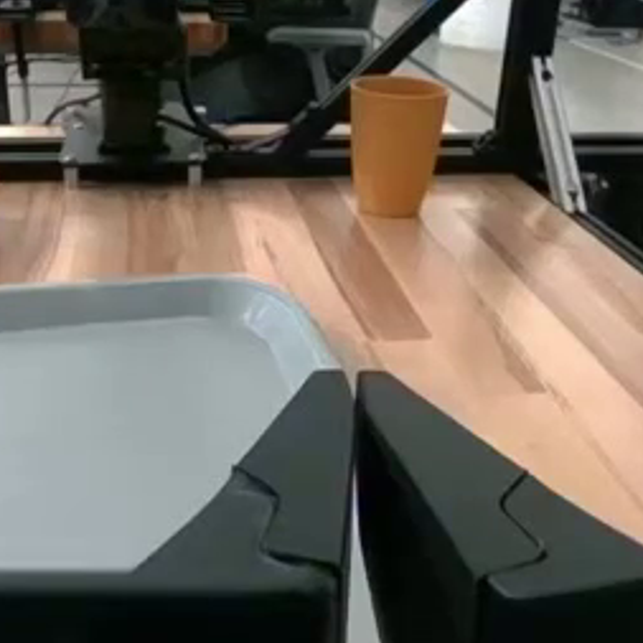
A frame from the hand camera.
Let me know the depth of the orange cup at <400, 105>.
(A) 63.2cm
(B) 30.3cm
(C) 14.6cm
A
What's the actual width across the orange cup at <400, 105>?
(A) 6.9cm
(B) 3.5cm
A
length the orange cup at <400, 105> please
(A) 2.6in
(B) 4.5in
B
